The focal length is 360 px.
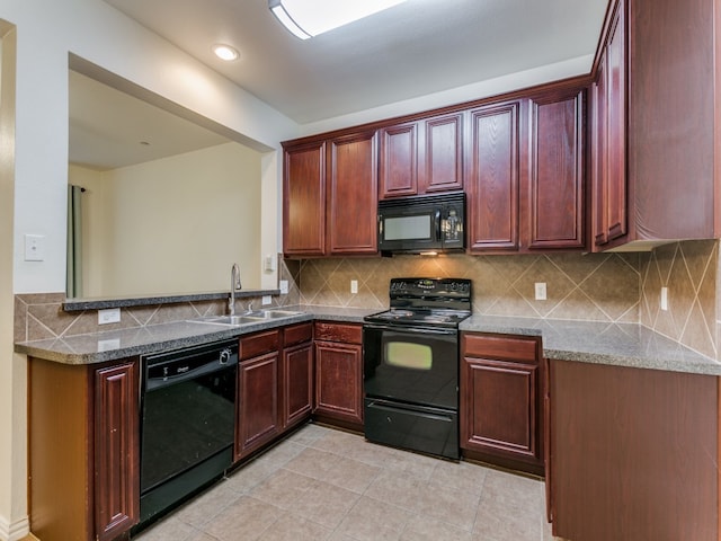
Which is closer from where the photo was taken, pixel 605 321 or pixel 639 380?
pixel 639 380

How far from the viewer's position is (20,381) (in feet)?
5.37

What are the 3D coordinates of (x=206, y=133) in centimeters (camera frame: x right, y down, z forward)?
(-164, -146, 380)

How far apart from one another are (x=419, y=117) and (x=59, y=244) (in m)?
2.36

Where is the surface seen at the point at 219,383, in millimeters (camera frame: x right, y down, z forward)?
(-797, 639, 2010)

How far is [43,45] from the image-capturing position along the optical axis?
1696mm

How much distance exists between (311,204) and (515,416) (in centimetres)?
223

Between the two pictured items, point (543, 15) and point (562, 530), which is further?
point (543, 15)

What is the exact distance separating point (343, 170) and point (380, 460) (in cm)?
220

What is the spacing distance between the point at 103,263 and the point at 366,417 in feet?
16.4

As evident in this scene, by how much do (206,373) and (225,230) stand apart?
8.26 feet

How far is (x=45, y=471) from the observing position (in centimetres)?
160

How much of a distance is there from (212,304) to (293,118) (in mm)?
1951

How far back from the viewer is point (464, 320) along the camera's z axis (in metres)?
2.43

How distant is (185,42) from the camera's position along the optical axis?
2254 millimetres

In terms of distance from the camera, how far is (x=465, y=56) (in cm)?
243

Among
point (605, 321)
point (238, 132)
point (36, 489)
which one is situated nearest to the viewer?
point (36, 489)

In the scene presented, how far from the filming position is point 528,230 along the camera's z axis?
235cm

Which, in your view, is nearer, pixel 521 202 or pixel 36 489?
pixel 36 489

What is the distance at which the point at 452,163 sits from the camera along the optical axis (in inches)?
101

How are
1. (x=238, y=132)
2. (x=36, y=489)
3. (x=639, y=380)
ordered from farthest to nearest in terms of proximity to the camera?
(x=238, y=132) → (x=36, y=489) → (x=639, y=380)

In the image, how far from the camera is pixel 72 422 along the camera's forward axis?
148 cm

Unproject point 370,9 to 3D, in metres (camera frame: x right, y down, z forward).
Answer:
(0.05, -1.25, 1.70)
